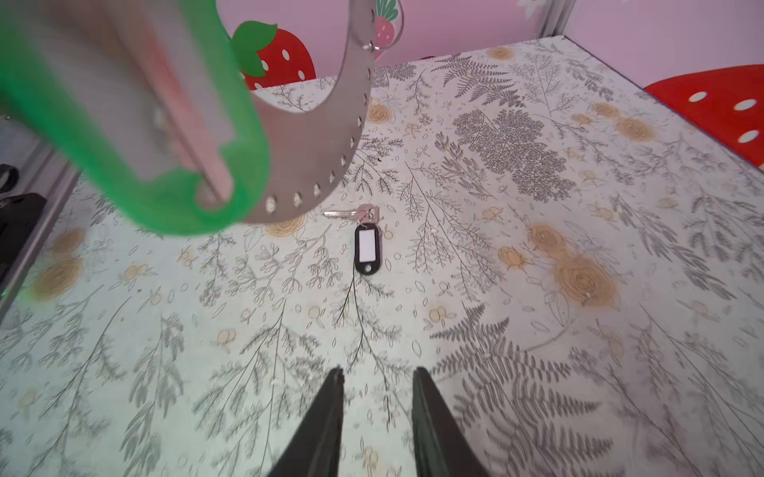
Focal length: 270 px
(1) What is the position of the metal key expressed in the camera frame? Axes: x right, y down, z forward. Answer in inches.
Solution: -0.5, -0.6, 10.2
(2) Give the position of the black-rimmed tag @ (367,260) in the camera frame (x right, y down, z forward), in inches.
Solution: -0.3, 0.9, 9.1
